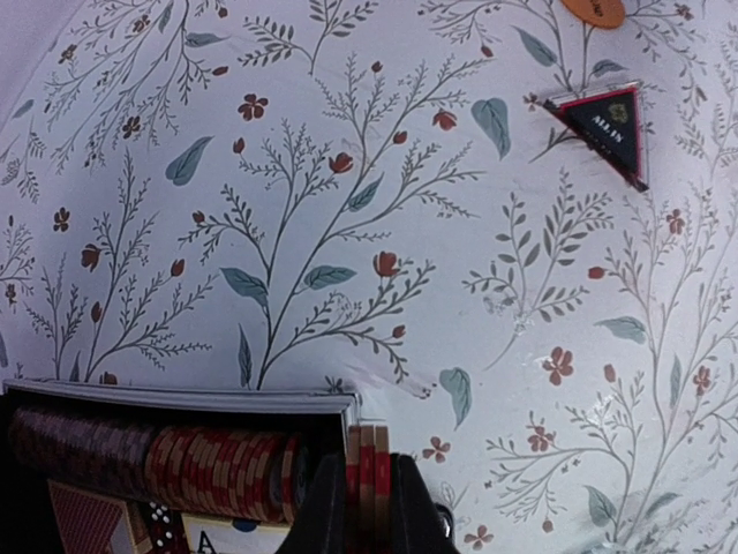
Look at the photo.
In this photo, of the spot at <92, 39> and the spot at <134, 312>, the more distant one is the spot at <92, 39>.
The Euclidean distance from the spot at <58, 157> to the spot at <92, 39> measures 10.0cm.
The distance from the camera to the spot at <506, 507> comes out to 15.8cm.
